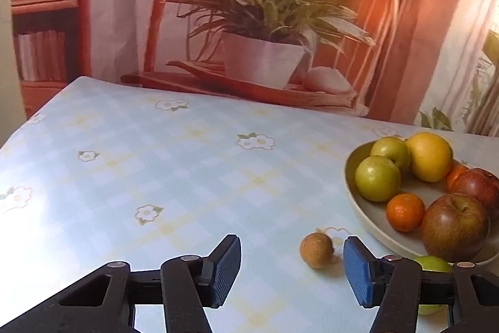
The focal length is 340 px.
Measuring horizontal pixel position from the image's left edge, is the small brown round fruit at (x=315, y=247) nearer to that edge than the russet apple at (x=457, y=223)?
Yes

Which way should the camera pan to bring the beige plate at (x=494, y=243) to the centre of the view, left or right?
Right

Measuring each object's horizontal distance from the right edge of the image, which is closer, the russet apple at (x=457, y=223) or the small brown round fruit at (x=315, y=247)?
The russet apple

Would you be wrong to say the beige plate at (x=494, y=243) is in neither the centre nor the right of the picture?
Yes

